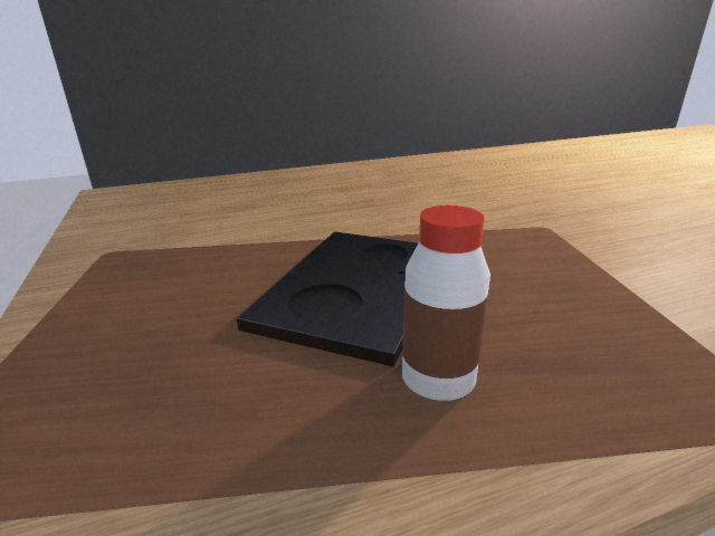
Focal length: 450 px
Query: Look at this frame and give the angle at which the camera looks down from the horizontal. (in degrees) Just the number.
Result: 27
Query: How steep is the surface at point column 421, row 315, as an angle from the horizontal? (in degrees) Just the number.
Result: 90
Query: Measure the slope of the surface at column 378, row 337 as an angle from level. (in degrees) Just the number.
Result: 0
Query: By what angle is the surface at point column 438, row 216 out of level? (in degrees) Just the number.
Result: 0
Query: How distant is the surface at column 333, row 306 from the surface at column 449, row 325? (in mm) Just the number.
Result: 114
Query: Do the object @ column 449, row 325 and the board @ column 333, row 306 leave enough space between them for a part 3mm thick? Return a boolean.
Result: True
